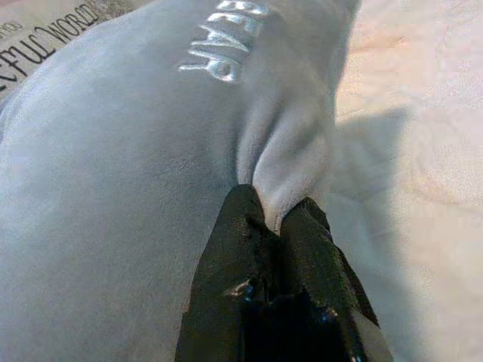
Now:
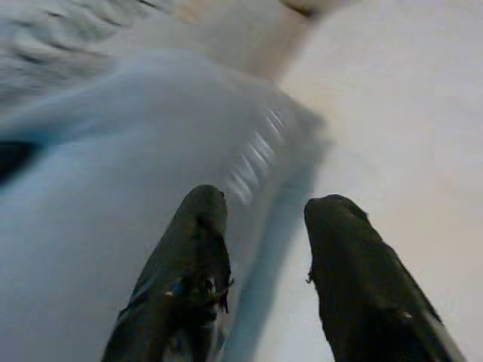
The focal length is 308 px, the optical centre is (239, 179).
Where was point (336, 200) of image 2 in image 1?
on the gripper
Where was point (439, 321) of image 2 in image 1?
on the gripper
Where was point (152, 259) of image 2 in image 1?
on the gripper
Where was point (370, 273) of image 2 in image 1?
on the gripper
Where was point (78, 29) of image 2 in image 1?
out of view
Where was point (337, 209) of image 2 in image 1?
on the gripper
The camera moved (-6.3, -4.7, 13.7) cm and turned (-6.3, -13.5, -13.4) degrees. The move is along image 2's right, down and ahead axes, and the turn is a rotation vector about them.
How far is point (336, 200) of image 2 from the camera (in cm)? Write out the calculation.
Match in image 1: it moves with the camera, so can't triangulate
Depth by eye ≈ 9.1 cm
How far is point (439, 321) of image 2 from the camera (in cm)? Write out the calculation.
Match in image 1: it moves with the camera, so can't triangulate
Depth by eye ≈ 6.0 cm
